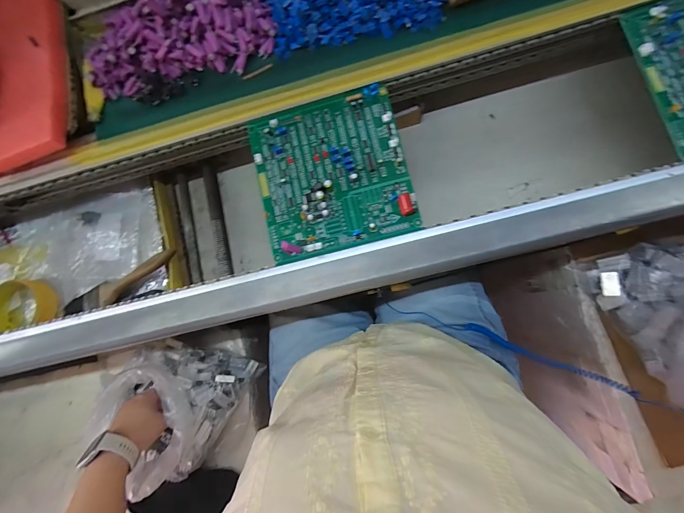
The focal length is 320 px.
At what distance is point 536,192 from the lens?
17.96 inches

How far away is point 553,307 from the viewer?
621 millimetres

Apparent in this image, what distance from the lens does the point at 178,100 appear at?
1.383ft

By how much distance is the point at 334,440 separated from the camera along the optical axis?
0.254m

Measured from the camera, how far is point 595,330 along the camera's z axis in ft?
1.723

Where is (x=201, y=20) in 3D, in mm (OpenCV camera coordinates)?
(-170, -287, 392)

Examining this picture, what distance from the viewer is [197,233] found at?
50.7 cm

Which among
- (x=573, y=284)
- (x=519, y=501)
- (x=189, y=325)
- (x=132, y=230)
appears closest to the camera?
(x=519, y=501)

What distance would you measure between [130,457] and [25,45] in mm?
549

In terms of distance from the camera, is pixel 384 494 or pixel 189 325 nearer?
pixel 384 494

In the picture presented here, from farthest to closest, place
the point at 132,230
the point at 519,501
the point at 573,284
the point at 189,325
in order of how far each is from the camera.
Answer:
the point at 573,284 → the point at 132,230 → the point at 189,325 → the point at 519,501

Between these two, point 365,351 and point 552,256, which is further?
point 552,256

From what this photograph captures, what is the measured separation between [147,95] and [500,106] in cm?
48.6

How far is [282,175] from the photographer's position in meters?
0.396

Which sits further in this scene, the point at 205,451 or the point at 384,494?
the point at 205,451

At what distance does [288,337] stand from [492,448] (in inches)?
13.94

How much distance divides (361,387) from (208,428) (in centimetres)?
32.7

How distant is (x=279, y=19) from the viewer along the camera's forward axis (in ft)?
1.304

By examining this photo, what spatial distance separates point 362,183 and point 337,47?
174 millimetres

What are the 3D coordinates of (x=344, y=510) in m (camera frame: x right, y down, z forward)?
(0.002, 0.165, 0.209)

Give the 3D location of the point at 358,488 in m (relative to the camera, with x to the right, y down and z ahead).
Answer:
(0.011, 0.157, 0.218)

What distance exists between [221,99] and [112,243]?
27.7cm

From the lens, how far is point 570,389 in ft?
2.039
